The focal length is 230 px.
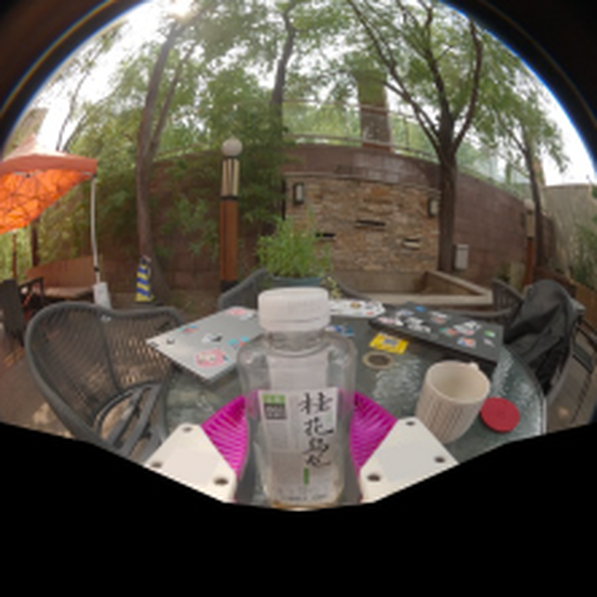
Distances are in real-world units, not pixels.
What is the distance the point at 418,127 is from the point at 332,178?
7.349 ft

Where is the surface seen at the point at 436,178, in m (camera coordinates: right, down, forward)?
(2.540, -2.195, 3.327)

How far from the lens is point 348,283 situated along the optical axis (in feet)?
11.95

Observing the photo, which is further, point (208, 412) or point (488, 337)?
point (488, 337)

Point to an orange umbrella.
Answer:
(36, 186)

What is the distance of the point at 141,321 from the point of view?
0.73m

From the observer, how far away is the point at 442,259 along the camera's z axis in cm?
354.4

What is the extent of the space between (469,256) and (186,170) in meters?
5.04

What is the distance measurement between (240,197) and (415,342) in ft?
8.92

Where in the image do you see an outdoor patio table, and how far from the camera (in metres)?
(399, 380), 0.369 metres

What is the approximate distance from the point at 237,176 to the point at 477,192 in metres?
4.44

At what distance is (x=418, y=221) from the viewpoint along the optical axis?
343.8cm

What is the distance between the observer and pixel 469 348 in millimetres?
403

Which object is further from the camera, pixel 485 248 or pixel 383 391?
pixel 485 248

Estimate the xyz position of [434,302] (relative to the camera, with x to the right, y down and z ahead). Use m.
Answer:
(1.403, 0.043, 2.142)

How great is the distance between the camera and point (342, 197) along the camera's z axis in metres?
3.34

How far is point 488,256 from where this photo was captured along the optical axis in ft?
11.79

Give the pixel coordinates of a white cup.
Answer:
(453, 399)

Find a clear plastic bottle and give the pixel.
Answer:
[294,383]

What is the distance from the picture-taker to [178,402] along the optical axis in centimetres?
30.6

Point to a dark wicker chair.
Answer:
[92,356]

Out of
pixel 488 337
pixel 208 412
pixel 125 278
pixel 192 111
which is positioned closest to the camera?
pixel 208 412

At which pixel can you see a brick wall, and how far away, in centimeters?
(402, 213), 340.9 centimeters
